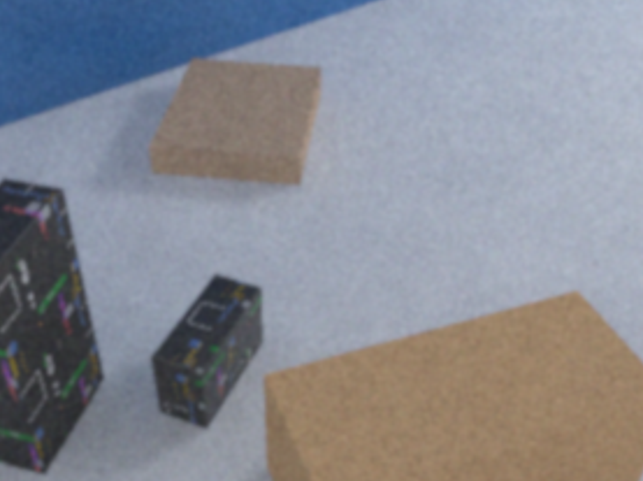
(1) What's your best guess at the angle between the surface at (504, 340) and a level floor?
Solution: Approximately 0°.
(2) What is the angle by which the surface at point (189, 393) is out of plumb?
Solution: Approximately 0°.
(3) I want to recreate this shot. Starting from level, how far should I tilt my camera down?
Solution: Approximately 39°.
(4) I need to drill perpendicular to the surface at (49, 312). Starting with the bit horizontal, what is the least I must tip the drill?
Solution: Approximately 0°.
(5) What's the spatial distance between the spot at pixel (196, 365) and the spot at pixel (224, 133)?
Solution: Approximately 29.1 cm.
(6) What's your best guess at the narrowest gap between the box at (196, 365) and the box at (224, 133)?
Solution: Approximately 17.7 cm.
